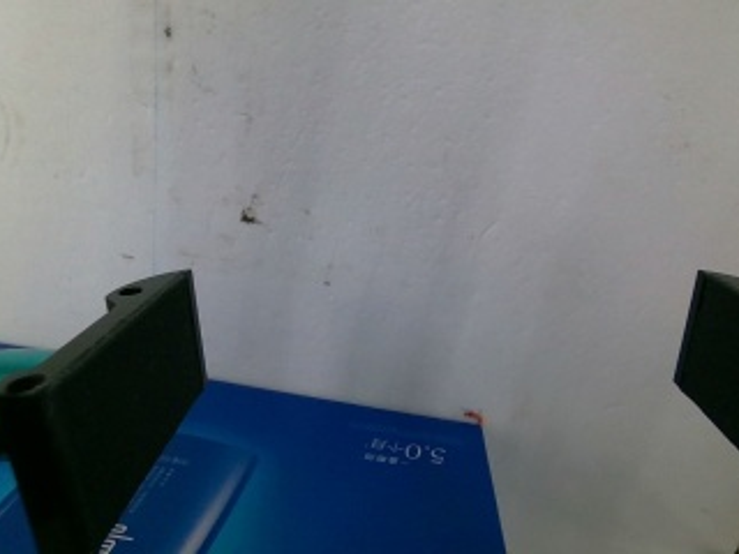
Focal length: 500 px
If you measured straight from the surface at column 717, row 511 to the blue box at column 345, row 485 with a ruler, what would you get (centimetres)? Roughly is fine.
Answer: 19 centimetres
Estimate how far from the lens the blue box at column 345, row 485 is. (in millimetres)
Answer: 181 millimetres
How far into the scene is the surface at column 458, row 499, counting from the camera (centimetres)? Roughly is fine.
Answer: 18 centimetres
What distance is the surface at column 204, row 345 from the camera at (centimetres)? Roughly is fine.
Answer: 23 centimetres
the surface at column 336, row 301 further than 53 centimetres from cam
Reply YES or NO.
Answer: NO
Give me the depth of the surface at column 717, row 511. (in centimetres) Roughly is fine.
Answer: 24 centimetres
